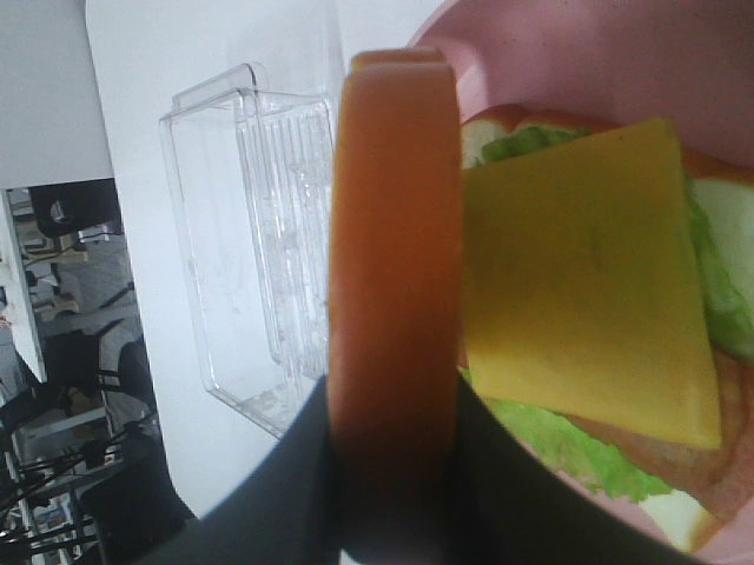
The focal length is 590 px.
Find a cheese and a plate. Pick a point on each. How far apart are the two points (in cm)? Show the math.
Cheese: pixel (584, 314), depth ≈ 16.1 cm
Plate: pixel (624, 61), depth ≈ 17.5 cm
Gap across the image ≈ 7.5 cm
Depth gap = 17.5 - 16.1 = 1.4 cm
Total distance = √(gap across the image² + depth gap²) = √(7.5² + 1.4²) = 7.6 cm
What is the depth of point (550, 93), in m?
0.197
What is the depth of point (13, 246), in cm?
202.3
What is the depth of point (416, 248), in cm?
7.9
